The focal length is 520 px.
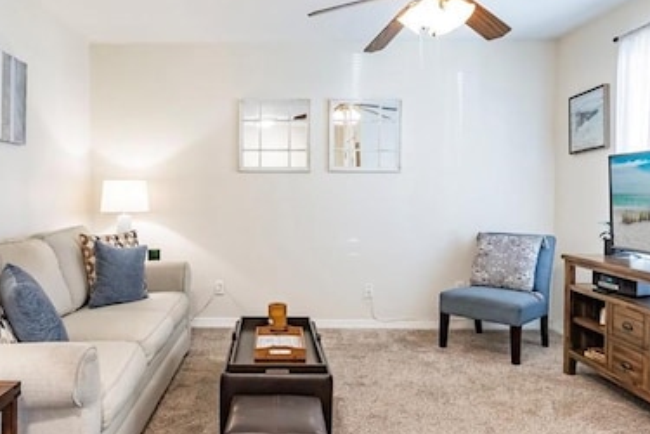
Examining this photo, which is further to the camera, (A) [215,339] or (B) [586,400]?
(A) [215,339]

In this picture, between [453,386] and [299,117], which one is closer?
[453,386]

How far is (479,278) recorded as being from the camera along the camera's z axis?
4.39m

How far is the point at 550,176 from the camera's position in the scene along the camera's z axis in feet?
15.6

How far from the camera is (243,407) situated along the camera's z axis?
200 centimetres

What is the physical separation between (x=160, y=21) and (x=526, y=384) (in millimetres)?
3600

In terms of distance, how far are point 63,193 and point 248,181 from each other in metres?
1.52

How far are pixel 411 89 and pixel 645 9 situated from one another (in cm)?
171

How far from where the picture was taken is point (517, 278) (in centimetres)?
420

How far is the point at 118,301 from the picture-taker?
3206 mm

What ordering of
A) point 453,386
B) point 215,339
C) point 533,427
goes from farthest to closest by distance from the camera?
point 215,339 > point 453,386 > point 533,427

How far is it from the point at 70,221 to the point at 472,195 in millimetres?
3415

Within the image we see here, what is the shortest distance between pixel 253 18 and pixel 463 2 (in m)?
1.87

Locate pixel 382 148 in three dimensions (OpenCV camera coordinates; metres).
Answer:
(0.48, -0.60, 4.60)

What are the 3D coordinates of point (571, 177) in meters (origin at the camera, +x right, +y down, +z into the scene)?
(2.01, -0.33, 4.51)

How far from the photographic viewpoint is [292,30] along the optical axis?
4.17m

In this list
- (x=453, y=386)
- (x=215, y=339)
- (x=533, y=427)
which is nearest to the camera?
(x=533, y=427)

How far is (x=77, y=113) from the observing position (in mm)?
4124

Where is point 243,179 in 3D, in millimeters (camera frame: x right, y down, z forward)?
(-736, -332, 4525)

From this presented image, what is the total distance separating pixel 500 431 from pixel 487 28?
209 centimetres

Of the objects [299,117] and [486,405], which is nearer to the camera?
[486,405]

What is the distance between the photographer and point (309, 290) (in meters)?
4.61

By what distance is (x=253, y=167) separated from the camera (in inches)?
178
